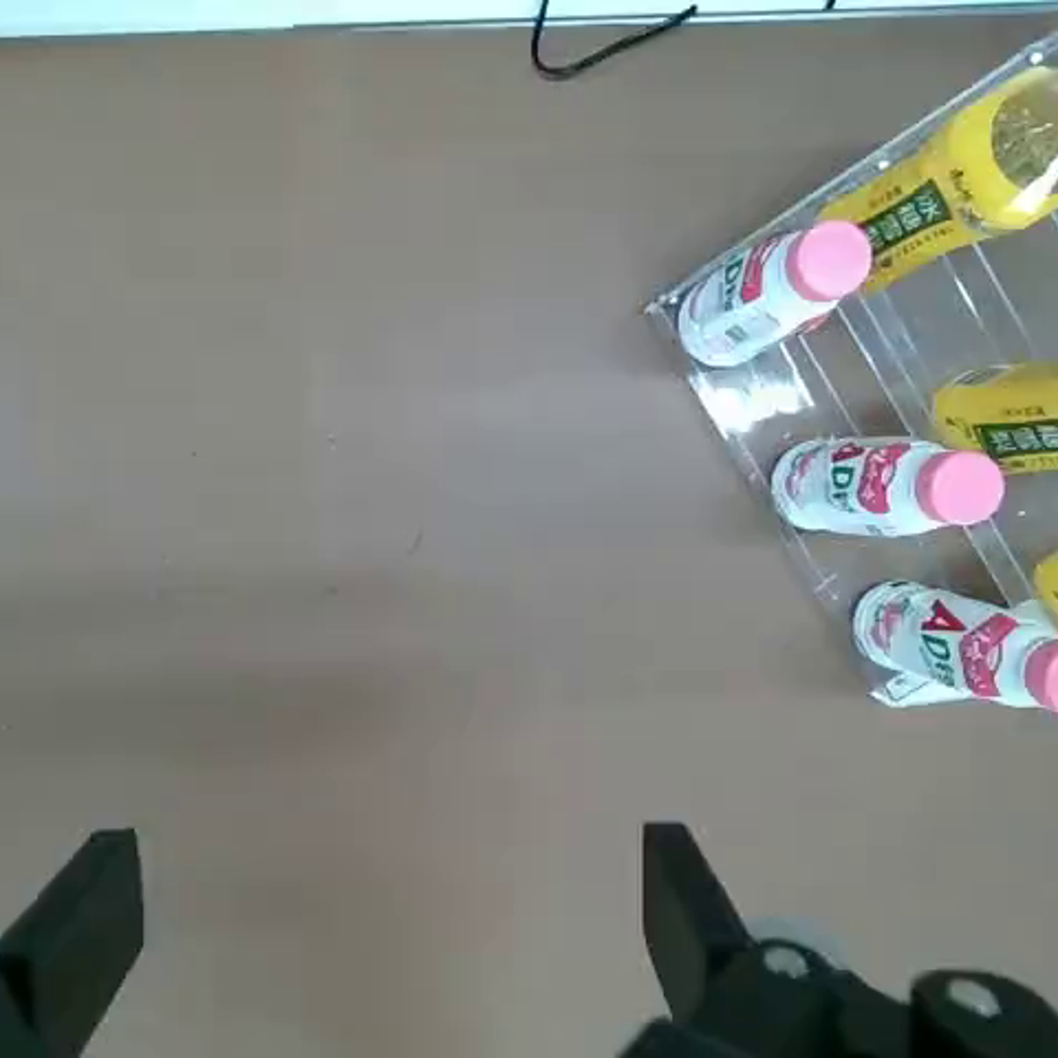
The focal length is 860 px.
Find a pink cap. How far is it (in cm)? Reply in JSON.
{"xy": [827, 263], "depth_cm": 43.8}
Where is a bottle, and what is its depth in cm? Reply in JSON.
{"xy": [1023, 148], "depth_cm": 36.4}
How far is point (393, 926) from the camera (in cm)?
66.8
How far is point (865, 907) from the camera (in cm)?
66.6
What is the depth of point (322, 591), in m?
0.65
